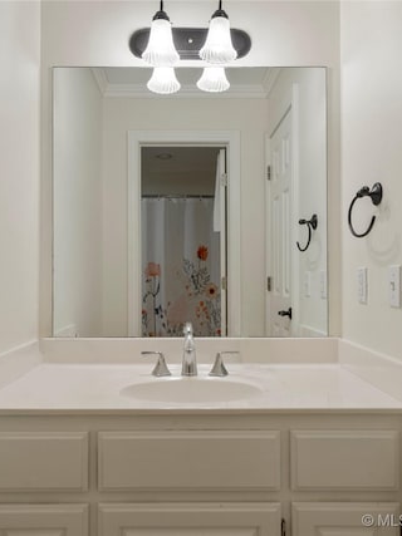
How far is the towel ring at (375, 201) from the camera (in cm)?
142.6
